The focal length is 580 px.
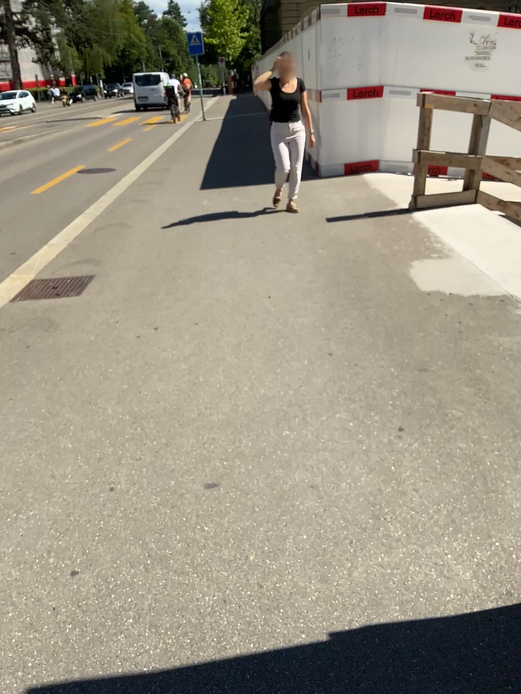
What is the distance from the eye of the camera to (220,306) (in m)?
3.90

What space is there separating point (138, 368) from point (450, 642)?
2.09 meters

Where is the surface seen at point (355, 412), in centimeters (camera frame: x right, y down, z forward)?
(42, 30, 259)

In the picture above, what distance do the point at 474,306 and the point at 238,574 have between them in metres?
2.44

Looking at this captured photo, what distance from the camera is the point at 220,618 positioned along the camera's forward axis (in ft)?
5.41

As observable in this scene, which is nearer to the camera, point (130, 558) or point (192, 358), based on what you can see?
point (130, 558)

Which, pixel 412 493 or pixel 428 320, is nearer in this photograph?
pixel 412 493

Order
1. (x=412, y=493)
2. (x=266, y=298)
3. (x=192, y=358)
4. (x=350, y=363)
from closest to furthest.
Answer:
1. (x=412, y=493)
2. (x=350, y=363)
3. (x=192, y=358)
4. (x=266, y=298)

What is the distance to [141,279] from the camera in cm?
455

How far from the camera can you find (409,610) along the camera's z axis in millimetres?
1638

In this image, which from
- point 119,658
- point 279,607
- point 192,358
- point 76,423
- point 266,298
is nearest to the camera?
point 119,658

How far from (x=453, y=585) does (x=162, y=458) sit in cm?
120

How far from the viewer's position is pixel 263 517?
2018 mm

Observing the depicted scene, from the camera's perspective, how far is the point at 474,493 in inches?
80.6

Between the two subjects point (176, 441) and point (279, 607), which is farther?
point (176, 441)

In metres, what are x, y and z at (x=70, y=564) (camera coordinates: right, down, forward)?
(-0.62, 0.71, 1.89)

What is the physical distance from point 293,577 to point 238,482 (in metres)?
0.50

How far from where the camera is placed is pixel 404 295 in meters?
3.82

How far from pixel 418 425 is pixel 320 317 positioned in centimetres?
130

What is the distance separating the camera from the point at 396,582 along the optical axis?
172 cm

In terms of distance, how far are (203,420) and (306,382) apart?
0.57 meters

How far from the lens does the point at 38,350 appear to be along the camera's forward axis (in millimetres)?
3500

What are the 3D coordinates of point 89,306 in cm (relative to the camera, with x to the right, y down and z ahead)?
(-122, -27, 410)
